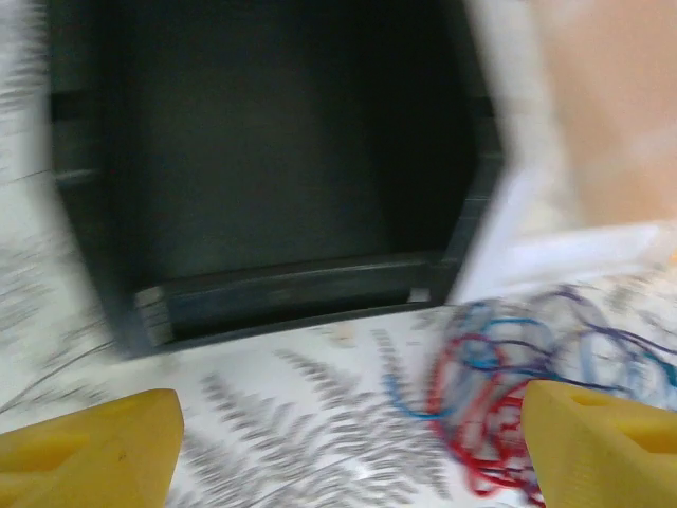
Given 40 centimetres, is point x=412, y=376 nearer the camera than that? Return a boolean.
True
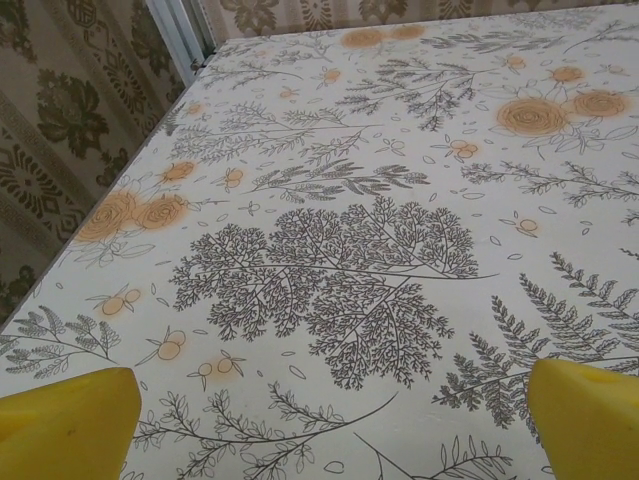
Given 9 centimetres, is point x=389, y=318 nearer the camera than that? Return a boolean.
False
